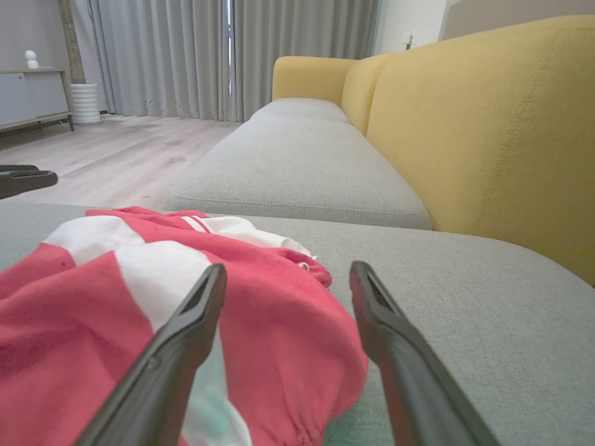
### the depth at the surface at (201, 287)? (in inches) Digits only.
3.5

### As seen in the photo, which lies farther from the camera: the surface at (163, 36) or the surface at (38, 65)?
surface at (163, 36)

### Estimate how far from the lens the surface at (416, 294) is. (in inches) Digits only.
11.3

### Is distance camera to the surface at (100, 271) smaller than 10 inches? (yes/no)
yes

